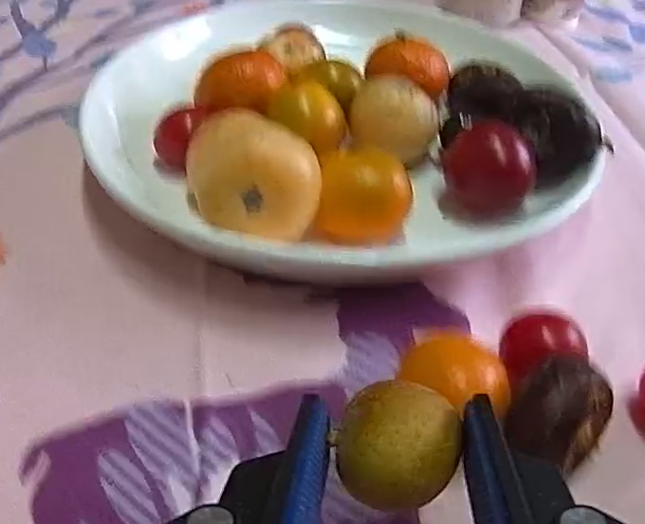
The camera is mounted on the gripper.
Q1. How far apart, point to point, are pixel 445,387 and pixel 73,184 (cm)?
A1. about 20.5cm

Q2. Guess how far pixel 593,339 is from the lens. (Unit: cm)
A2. about 20.9cm

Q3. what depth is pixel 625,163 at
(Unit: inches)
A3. about 11.7in

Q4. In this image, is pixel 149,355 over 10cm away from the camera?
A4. yes

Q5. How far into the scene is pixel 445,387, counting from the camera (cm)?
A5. about 15.9cm

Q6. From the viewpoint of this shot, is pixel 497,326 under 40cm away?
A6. yes

